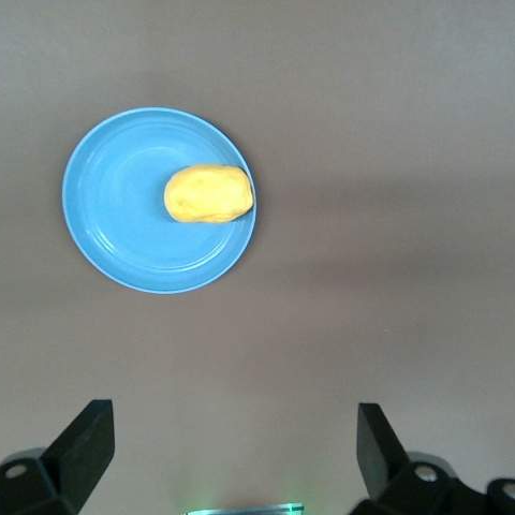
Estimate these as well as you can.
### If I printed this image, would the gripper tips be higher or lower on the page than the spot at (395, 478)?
higher

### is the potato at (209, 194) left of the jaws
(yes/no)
yes

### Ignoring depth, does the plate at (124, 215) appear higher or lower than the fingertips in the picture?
higher

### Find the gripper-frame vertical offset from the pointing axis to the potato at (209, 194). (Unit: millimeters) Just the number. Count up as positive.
94

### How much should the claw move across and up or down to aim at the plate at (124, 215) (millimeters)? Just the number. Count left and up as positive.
140, 74

